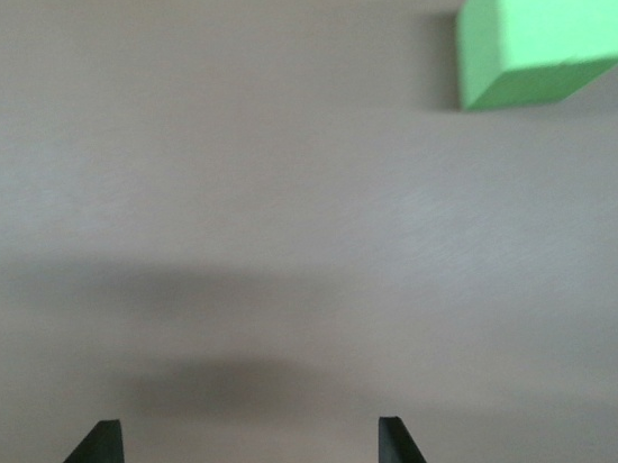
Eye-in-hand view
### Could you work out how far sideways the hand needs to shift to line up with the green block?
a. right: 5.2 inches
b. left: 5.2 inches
a

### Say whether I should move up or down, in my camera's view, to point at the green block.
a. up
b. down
a

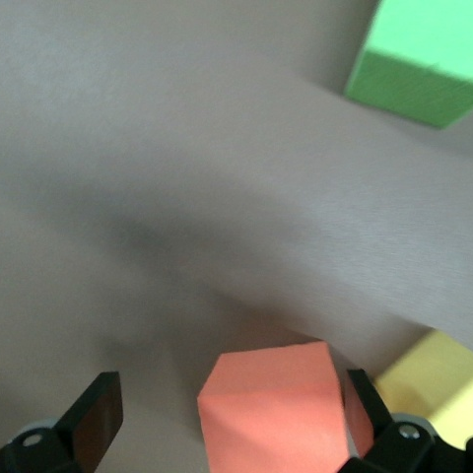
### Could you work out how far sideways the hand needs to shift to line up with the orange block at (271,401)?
right: 0.6 inches

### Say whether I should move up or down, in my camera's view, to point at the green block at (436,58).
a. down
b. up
b

